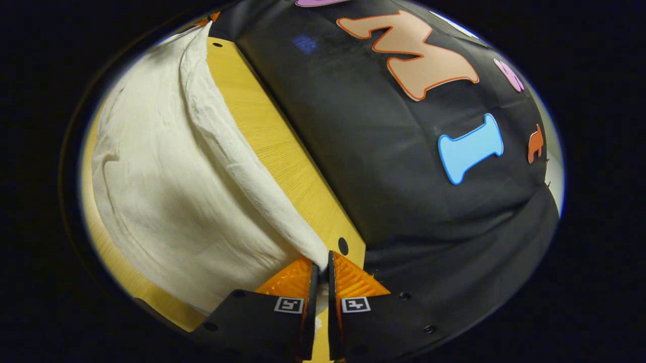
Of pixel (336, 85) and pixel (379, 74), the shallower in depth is pixel (379, 74).
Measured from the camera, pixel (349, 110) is 346mm away.
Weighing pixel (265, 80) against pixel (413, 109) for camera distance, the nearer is pixel (413, 109).
